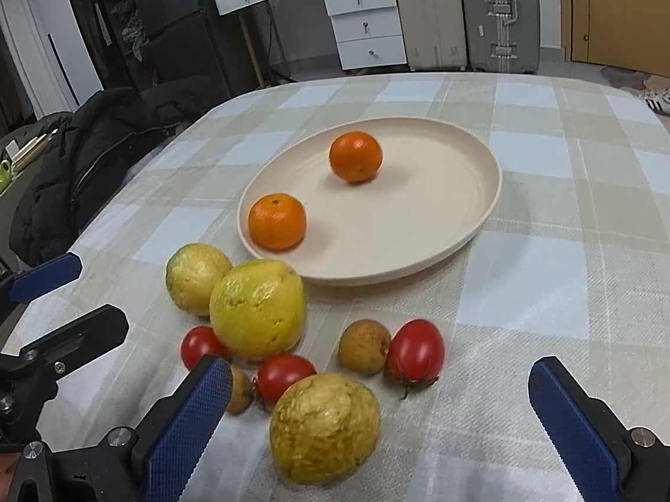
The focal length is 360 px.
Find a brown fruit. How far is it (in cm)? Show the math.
Location: (365, 341)
Edge pixels: (339, 340), (387, 352)
Size in pixels = sqrt((387 - 339)**2 + (352 - 340)**2) = 49 px
True size ~ 2.5 cm
Depth = focal length * true size / size in pixels = 360 * 2.5 / 49 = 18.4 cm
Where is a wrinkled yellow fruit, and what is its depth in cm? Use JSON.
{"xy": [326, 420], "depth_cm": 13.1}
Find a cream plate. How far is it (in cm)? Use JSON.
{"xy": [434, 192], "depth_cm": 27.9}
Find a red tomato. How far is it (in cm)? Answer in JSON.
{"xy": [280, 370], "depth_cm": 16.7}
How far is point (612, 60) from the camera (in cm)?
227.7
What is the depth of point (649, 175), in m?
0.262
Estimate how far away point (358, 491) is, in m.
0.144
